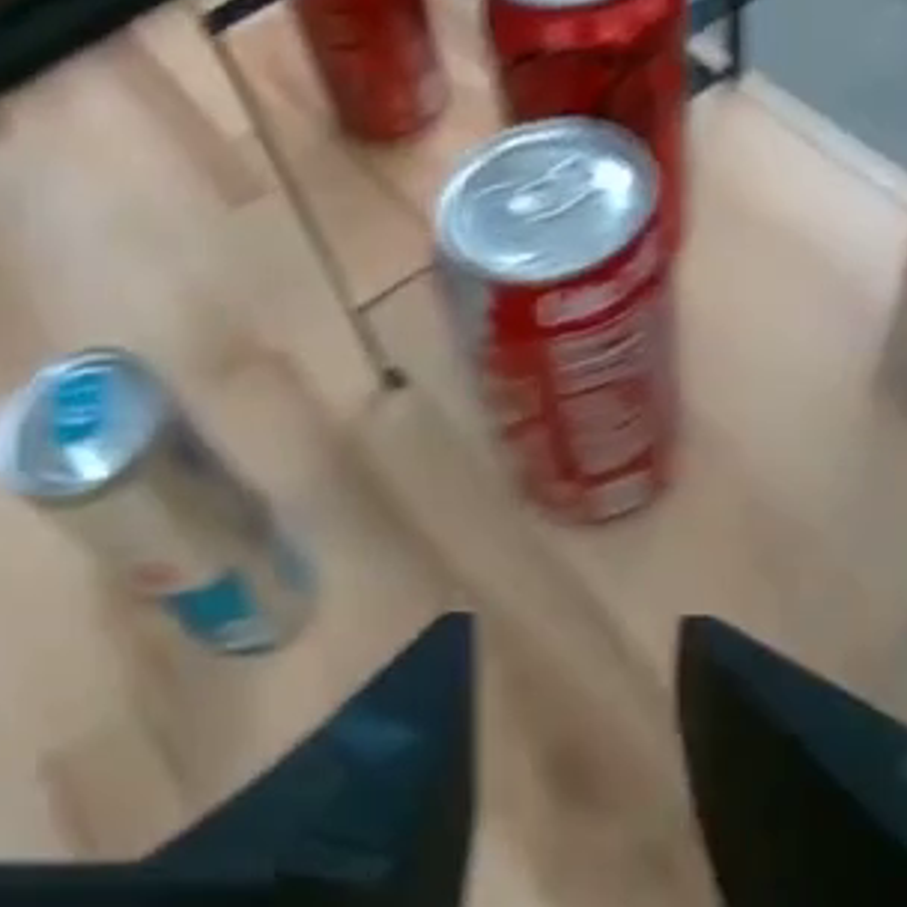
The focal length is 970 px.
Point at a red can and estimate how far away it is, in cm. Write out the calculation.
Position in the image: (550, 198)
Opposite edges: (461, 335), (674, 307)
Size in pixels = √((674 − 461)² + (335 − 307)²) = 215 px
Physical size ≈ 5.5 cm
Distance = focal length × physical size / size in pixels = 970 × 5.5 / 215 = 24.8 cm
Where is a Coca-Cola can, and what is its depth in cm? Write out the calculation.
Position in the image: (398, 105)
Opposite edges: (317, 67), (429, 37)
Size in pixels = √((429 − 317)² + (67 − 37)²) = 116 px
Physical size ≈ 5.6 cm
Distance = focal length × physical size / size in pixels = 970 × 5.6 / 116 = 46.8 cm
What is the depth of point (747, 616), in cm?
30.7
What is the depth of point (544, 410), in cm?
26.5
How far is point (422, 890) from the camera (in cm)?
6.6
